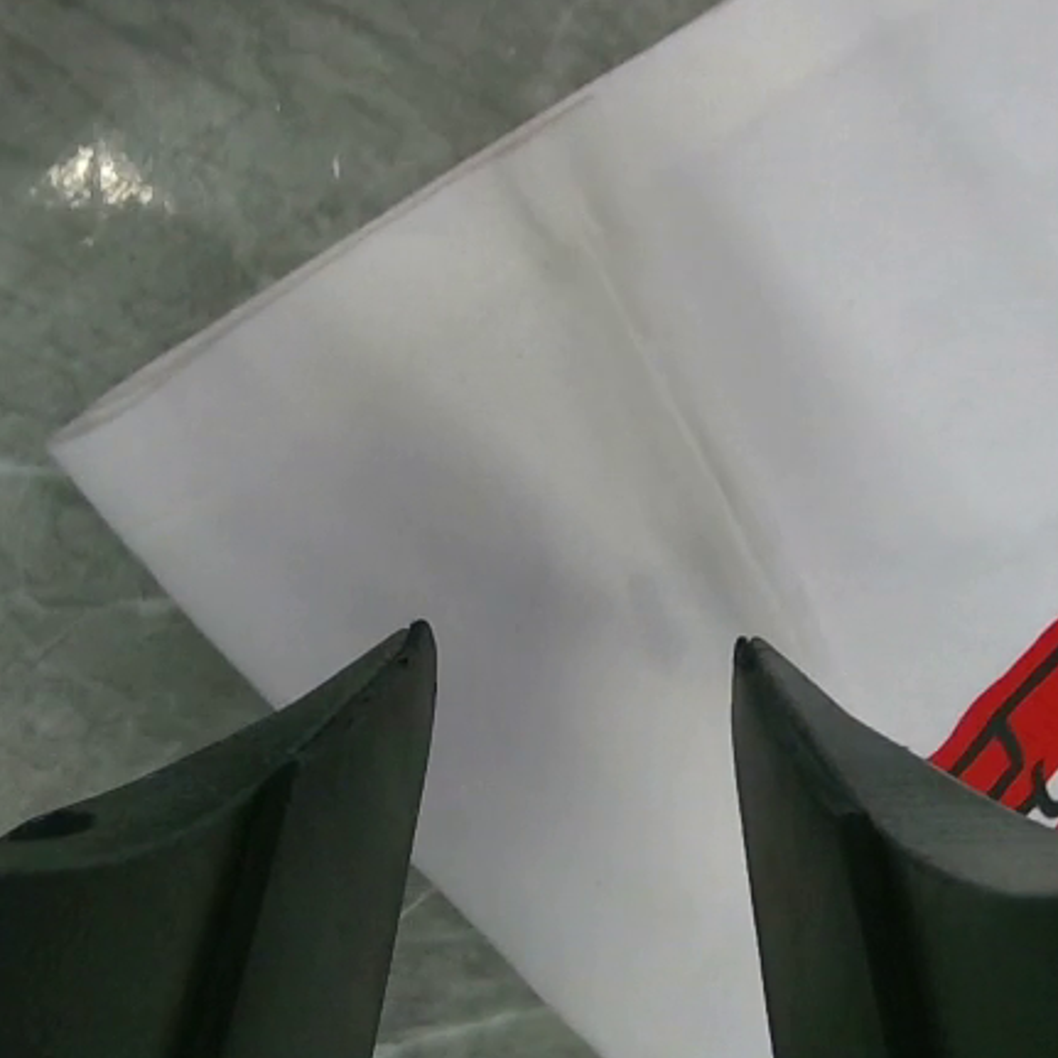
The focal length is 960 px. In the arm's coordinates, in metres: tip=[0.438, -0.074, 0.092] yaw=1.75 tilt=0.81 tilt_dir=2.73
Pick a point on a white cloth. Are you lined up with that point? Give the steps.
White cloth: at (909, 320)
Spot straight below the gripper: (421, 549)
Gap right in the picture ≈ 0.138 m
Gap up in the picture ≈ 0.050 m
Picture right, in the arm's axes = (cos(yaw), sin(yaw)) = (cos(1.75), sin(1.75)) = (-0.178, 0.984)
Picture up, in the arm's axes = (-sin(yaw), cos(yaw)) = (-0.984, -0.178)
Move = gap right · picture right + gap up · picture up = 0.138 · (-0.178, 0.984) + 0.050 · (-0.984, -0.178) = (-0.074, 0.127) m
New position = tip + move = (0.438, -0.074) + (-0.074, 0.127) = (0.364, 0.053) m
Distance to move = √((-0.074)² + 0.127²) = 0.147 m
Lined up (within 0.02 m)? 0.147 ≥ 0.02, so no
